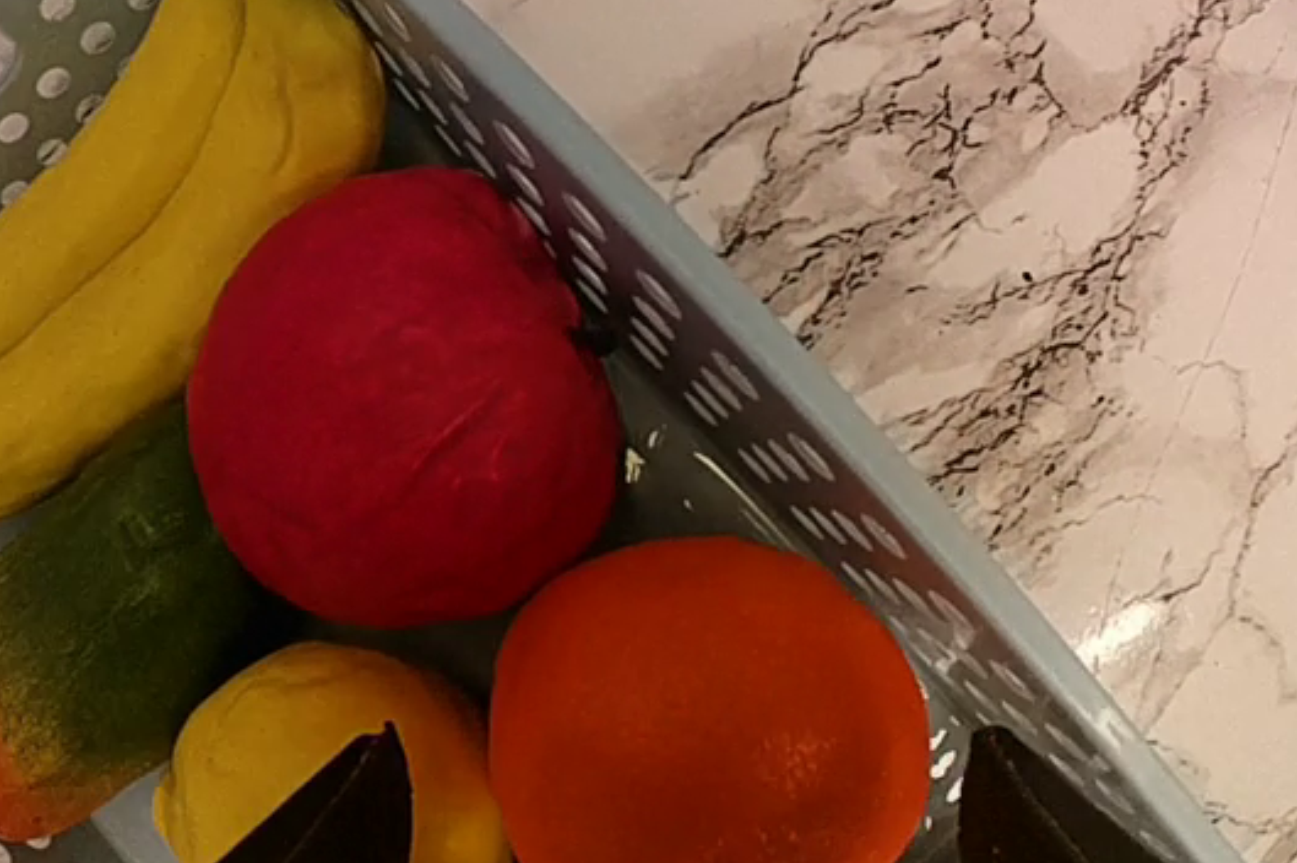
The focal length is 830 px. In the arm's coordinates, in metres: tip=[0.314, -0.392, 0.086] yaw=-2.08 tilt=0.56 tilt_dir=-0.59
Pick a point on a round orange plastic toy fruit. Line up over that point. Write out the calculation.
Round orange plastic toy fruit: pixel (712, 751)
Spot straight below the gripper: (678, 753)
Offset right in the picture ≈ 0.004 m
Offset up in the picture ≈ 0.000 m
Picture right, in the arm's axes = (cos(yaw), sin(yaw)) = (cos(-2.08), sin(-2.08)) = (-0.487, -0.873)
Picture up, in the arm's axes = (-sin(yaw), cos(yaw)) = (0.873, -0.487)
Move = offset right × picture right + offset up × picture up = 0.004 × (-0.487, -0.873) + 0.000 × (0.873, -0.487) = (-0.002, -0.003) m
Target = tip + move = (0.314, -0.392) + (-0.002, -0.003) = (0.312, -0.395) m
Distance to move = √((-0.002)² + (-0.003)²) = 0.004 m
Lined up already (within 0.02 m)? 0.004 < 0.02, so yes
